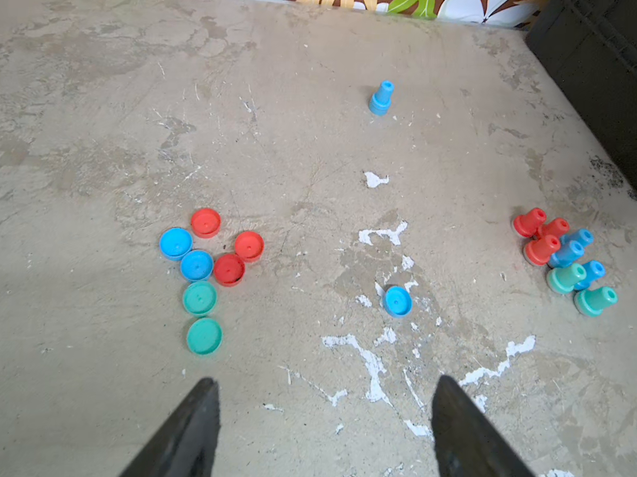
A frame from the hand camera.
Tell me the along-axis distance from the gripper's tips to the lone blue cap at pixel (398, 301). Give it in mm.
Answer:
~198 mm
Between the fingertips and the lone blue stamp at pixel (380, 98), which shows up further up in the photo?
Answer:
the lone blue stamp at pixel (380, 98)
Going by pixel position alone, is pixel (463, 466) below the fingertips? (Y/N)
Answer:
Y
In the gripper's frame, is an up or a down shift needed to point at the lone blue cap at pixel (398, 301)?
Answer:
down
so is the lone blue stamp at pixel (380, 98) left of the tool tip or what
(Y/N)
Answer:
N
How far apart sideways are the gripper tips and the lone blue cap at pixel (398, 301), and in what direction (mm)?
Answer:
65 mm to the right
